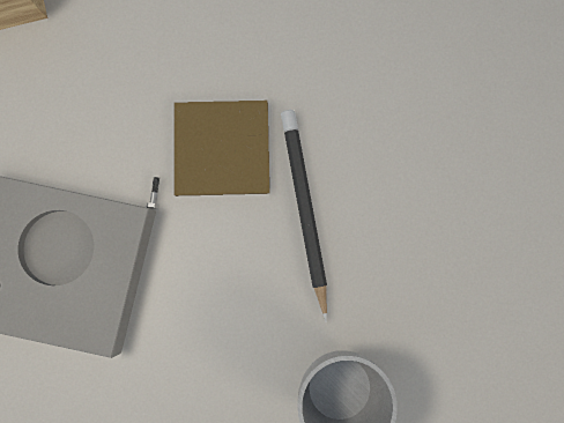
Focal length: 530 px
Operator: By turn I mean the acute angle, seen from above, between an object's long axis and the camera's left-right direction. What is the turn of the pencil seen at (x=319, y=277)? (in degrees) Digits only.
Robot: 80
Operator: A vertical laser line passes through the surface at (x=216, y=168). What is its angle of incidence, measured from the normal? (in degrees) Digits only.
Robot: 0
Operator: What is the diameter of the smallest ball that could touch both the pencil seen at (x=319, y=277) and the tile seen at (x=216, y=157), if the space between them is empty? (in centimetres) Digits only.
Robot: 0.8
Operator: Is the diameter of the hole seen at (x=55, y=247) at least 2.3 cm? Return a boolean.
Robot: true
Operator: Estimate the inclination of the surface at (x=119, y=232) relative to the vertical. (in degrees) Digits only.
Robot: 90
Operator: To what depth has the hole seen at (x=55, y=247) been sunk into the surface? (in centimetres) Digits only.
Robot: 0.6
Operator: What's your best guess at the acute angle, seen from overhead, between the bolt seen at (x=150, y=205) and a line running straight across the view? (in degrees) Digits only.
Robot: 84
